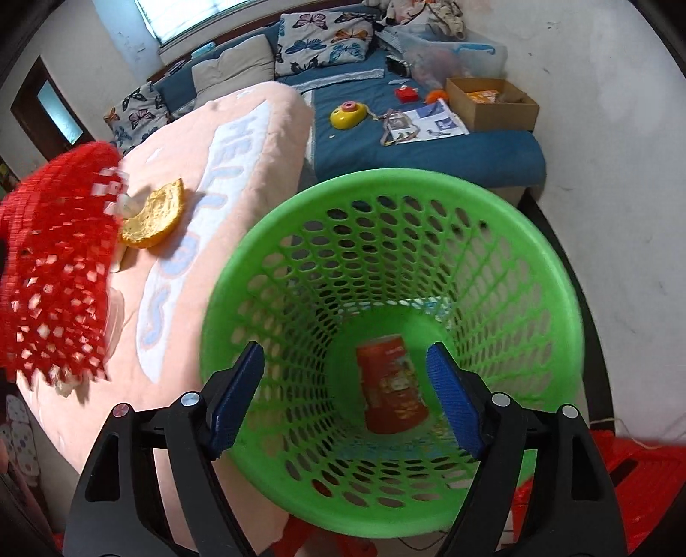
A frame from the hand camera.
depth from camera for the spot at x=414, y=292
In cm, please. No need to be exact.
The camera is 34 cm from the spot at x=414, y=292.
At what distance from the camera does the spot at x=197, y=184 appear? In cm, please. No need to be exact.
Around 27 cm.
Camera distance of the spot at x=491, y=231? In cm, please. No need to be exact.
I'd estimate 19 cm.
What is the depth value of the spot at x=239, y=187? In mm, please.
The spot at x=239, y=187 sits about 248 mm away.
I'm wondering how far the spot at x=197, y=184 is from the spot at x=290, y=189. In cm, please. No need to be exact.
Close to 12 cm.
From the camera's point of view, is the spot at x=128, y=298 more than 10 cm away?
Yes.
